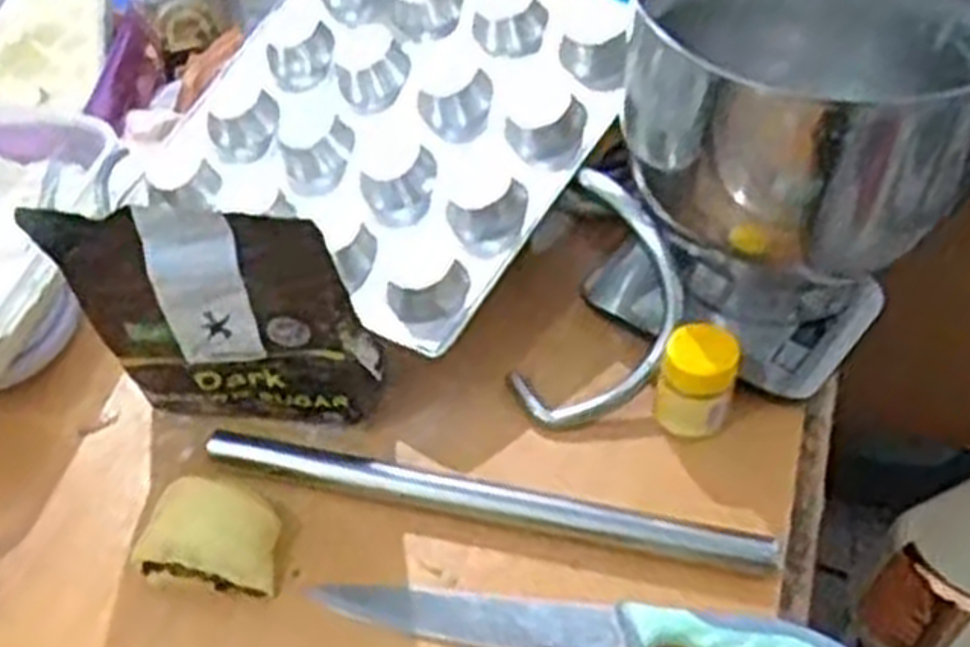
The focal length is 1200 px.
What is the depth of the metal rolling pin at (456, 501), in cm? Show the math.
Opposite edges: (204, 446), (780, 559)
Actual size ~ 35.8 cm
Size in pixels = sqrt((780 - 204)**2 + (559 - 446)**2) = 587 px
Depth = focal length * actual size / size in pixels = 1200 * 35.8 / 587 = 73.2 cm
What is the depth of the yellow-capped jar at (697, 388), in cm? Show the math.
Opposite edges: (711, 322), (683, 438)
Actual size ~ 7.5 cm
Size in pixels = sqrt((711 - 683)**2 + (438 - 322)**2) = 119 px
Depth = focal length * actual size / size in pixels = 1200 * 7.5 / 119 = 75.6 cm
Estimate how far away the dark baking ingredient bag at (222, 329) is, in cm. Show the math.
Opposite edges: (17, 212), (376, 406)
Actual size ~ 24.4 cm
Size in pixels = sqrt((376 - 17)**2 + (406 - 212)**2) = 408 px
Depth = focal length * actual size / size in pixels = 1200 * 24.4 / 408 = 71.8 cm
